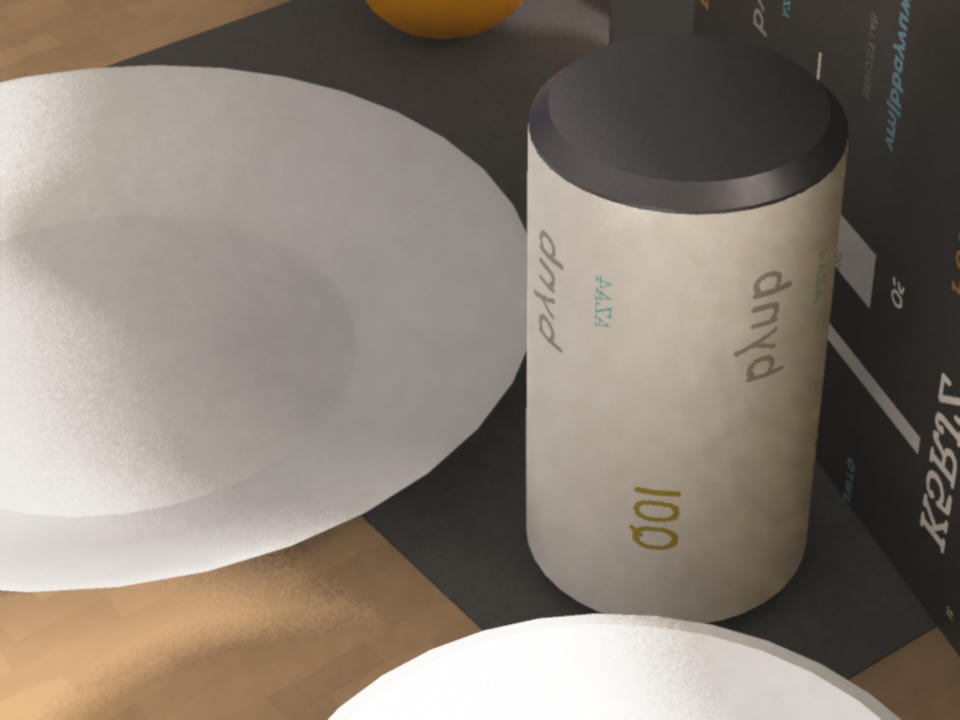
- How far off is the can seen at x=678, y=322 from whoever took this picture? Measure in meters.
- 0.465 metres
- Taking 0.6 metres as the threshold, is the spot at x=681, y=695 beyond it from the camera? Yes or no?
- no
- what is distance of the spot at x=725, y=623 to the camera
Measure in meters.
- 0.525 metres
